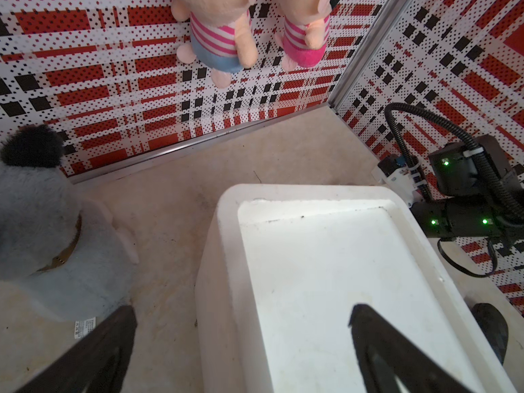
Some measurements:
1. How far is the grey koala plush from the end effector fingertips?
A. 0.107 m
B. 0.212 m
B
